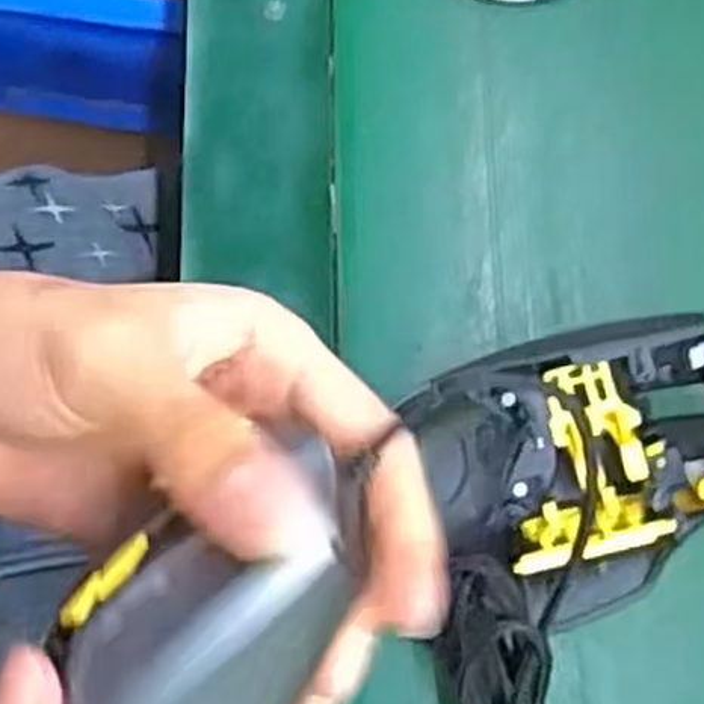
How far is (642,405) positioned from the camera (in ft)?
1.06

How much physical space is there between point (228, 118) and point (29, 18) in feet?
0.83

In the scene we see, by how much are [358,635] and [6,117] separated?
608mm

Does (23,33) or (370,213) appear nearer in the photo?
(370,213)

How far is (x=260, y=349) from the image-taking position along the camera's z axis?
0.26 m

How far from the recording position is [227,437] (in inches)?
8.43

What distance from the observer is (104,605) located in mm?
229

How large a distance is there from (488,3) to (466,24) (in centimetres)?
1.1

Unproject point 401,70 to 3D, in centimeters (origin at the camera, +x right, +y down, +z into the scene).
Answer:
(1.7, -9.8, 36.6)

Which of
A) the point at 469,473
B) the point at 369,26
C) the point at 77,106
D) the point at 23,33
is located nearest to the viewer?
the point at 469,473

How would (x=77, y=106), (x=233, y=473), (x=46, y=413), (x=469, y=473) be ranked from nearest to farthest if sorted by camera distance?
(x=233, y=473) < (x=46, y=413) < (x=469, y=473) < (x=77, y=106)

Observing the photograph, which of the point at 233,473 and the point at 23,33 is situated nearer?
the point at 233,473

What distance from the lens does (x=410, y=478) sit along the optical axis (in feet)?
0.80

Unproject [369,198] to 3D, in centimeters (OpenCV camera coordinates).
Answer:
(0.6, -5.2, 36.1)

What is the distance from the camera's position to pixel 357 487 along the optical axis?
0.24 meters

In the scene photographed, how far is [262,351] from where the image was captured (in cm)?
25.8

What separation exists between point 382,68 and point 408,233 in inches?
2.36

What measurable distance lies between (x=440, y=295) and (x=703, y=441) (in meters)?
0.09

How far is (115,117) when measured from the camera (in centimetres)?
71.2

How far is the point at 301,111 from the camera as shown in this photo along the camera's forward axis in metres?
0.36

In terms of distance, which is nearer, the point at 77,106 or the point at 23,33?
the point at 23,33

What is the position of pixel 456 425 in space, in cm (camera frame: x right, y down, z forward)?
(3.1, 2.1, 33.5)

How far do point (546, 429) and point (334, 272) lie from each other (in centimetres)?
8.5
